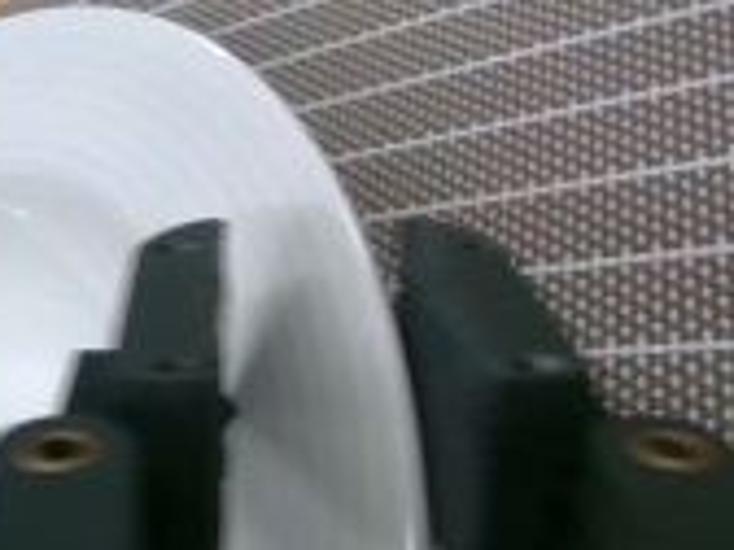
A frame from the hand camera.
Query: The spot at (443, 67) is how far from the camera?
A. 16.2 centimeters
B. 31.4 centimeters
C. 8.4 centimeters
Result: A. 16.2 centimeters
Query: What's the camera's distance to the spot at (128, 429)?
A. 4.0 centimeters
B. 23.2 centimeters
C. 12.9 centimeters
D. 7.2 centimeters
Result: D. 7.2 centimeters
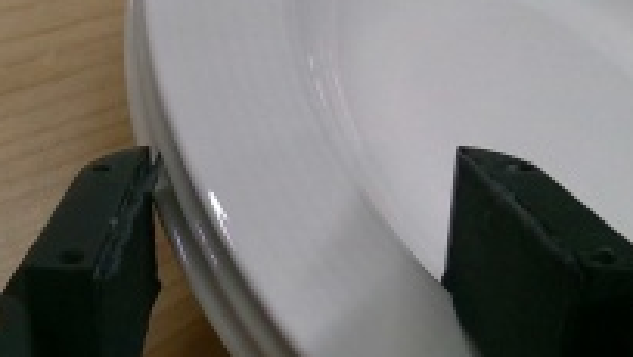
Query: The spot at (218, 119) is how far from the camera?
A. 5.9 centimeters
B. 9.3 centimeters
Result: B. 9.3 centimeters
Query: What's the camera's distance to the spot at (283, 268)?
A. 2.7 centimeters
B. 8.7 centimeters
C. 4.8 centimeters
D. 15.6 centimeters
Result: B. 8.7 centimeters
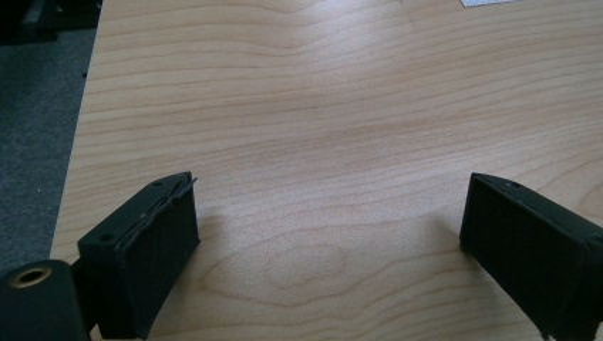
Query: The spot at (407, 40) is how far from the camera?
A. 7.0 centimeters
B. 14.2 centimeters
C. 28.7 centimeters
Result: B. 14.2 centimeters
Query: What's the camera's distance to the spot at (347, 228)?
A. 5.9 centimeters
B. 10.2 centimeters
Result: B. 10.2 centimeters
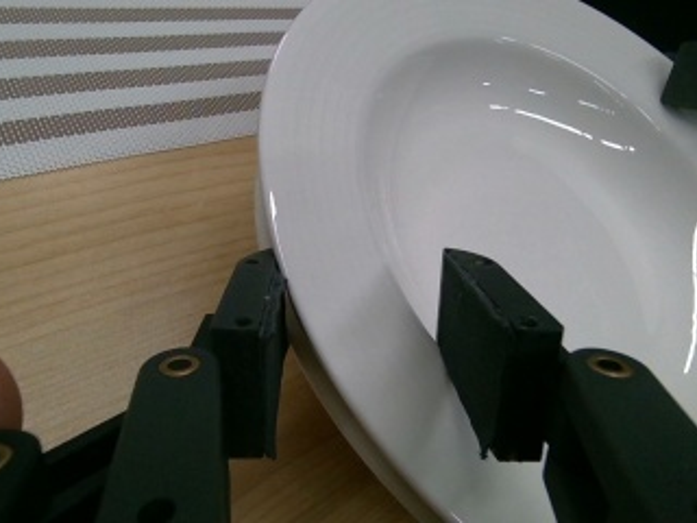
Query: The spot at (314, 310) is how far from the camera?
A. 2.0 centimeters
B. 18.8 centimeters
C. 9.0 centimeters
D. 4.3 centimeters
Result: C. 9.0 centimeters
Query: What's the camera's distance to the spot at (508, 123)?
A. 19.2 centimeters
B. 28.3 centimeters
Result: A. 19.2 centimeters
